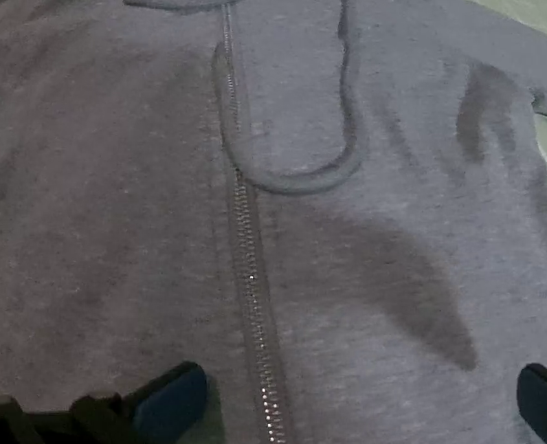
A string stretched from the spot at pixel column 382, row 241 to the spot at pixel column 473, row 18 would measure 10.0 inches.
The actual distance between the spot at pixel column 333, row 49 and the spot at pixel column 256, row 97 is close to 2.5 inches.
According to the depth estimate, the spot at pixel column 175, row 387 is 4.4 inches from the camera.
